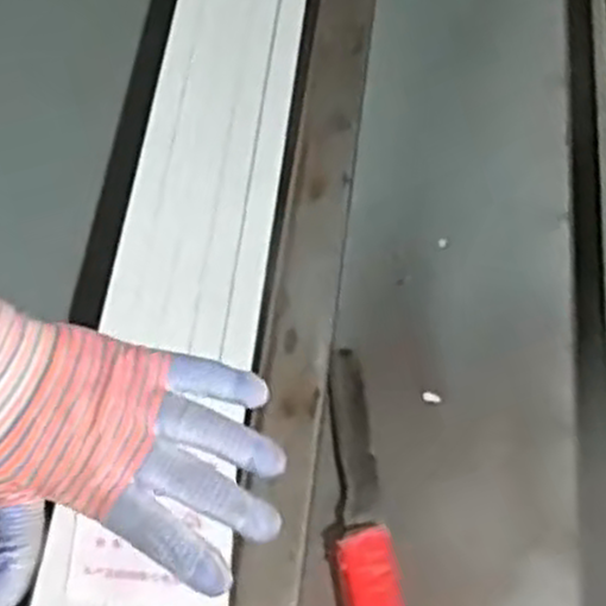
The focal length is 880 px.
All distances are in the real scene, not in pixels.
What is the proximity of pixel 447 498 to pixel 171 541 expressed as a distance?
215mm

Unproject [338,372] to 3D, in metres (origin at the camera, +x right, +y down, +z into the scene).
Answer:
(0.019, 0.043, 0.560)

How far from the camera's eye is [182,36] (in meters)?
0.570

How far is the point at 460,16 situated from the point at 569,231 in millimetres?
181

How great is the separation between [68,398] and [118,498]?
0.052 meters

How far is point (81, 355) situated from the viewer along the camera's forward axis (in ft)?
1.388

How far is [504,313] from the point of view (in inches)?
23.84

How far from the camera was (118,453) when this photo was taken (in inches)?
15.99

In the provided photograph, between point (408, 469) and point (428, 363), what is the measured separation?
7.3 centimetres

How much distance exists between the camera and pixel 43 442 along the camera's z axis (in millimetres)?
399

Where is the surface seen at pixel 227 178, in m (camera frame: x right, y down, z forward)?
(-0.047, -0.075, 0.532)

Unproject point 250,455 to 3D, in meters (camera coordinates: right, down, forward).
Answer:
(-0.027, 0.073, 0.425)

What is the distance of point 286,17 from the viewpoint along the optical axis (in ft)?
1.956

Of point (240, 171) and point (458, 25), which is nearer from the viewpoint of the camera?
point (240, 171)

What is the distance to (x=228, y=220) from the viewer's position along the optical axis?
1.704 ft

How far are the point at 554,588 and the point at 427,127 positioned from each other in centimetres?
30.2

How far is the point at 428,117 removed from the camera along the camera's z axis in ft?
2.042

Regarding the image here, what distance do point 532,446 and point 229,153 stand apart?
257 millimetres

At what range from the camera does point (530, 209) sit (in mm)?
629

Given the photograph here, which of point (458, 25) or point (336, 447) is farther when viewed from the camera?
point (458, 25)
